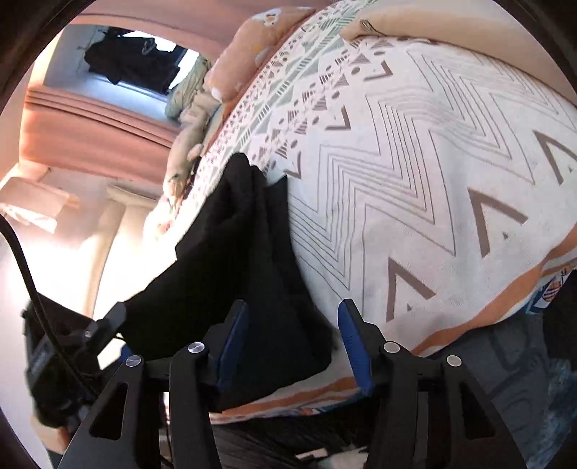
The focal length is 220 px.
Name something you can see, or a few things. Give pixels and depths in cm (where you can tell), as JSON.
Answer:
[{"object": "garment", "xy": [230, 260]}, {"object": "bed", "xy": [432, 188], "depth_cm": 12.0}]

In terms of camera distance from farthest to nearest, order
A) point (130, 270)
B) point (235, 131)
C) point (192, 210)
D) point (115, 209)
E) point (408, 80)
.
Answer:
point (115, 209)
point (130, 270)
point (192, 210)
point (235, 131)
point (408, 80)

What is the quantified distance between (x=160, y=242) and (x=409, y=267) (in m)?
1.272

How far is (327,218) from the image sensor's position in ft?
0.625

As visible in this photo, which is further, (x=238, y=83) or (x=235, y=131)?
(x=238, y=83)

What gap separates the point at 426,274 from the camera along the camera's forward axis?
0.375ft

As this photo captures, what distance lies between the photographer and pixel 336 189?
0.191m

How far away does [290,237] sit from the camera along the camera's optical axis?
8.65 inches

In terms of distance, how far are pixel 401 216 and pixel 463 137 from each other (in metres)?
0.077

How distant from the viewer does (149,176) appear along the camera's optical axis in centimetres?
153.2

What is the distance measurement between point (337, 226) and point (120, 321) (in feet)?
0.578

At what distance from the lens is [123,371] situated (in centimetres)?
5.5

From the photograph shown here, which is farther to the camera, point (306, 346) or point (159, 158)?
point (159, 158)

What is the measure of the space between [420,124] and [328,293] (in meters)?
0.153

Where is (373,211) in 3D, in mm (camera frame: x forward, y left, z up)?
(155, -60, 27)

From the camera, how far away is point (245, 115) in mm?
597

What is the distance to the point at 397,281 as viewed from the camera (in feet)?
0.423

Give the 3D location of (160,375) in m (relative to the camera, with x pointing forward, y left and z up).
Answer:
(0.062, 0.049, -0.047)
